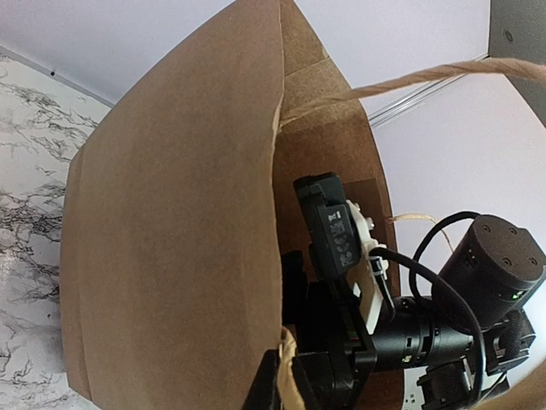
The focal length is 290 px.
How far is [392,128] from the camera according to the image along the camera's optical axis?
34.01 inches

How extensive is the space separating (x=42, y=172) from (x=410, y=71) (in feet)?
3.020

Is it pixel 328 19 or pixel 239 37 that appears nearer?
pixel 239 37

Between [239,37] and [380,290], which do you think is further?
[380,290]

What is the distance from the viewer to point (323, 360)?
0.423 feet

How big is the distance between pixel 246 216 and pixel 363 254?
76mm

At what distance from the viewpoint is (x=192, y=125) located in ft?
0.419

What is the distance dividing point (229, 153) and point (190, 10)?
0.489 metres

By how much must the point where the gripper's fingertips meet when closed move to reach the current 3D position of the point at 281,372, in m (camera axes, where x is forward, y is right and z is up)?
(-0.016, 0.000, 0.005)

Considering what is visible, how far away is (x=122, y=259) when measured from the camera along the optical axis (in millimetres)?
145

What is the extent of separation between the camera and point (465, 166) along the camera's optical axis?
714mm

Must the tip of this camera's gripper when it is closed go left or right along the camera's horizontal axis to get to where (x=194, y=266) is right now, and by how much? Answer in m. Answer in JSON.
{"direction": "left", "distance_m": 0.036}

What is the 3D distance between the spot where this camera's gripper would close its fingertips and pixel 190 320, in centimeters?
4.4

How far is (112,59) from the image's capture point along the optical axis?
0.453 m

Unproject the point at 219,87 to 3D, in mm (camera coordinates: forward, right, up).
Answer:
(123, -27, 57)

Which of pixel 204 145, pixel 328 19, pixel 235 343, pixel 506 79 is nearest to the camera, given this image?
pixel 235 343

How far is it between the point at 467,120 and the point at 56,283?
1049 mm

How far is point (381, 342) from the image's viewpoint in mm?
159

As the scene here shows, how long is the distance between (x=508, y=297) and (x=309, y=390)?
13.1 centimetres

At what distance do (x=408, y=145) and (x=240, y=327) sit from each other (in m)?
0.871

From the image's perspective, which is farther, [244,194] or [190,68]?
[190,68]

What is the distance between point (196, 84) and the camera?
0.436ft

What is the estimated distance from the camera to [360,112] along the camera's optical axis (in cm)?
19.0

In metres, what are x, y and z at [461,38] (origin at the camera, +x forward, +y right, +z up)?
(0.633, 0.548, 0.514)

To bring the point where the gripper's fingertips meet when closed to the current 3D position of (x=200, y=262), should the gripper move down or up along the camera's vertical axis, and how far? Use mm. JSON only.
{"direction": "up", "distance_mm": 32}

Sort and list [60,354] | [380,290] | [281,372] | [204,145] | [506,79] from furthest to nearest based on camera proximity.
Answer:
[506,79] > [60,354] > [380,290] > [204,145] > [281,372]

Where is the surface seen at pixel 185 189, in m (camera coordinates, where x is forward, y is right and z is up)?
(0.123, -0.041, 0.009)
